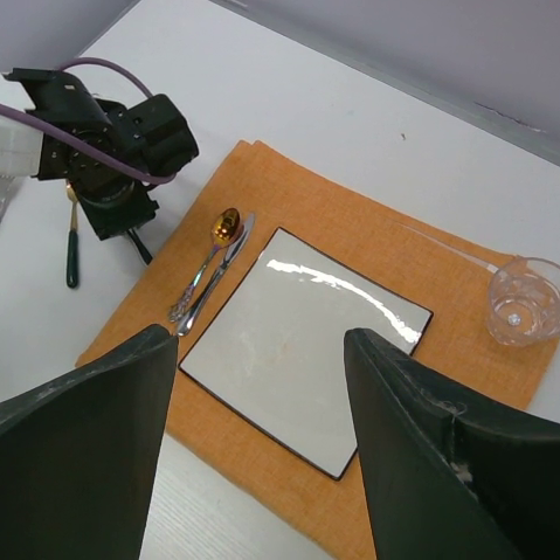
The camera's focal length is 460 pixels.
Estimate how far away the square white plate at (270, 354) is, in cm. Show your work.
True span ≈ 21.4 cm
Edge pixels: (257, 426), (347, 269)
Span in the image = sqrt((347 - 257)^2 + (426 - 269)^2) = 181 px
Depth = focal length * true span / span in the image = 460 * 21.4 / 181 = 54.4 cm
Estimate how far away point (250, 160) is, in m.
0.65
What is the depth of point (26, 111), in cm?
34.5
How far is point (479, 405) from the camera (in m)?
0.08
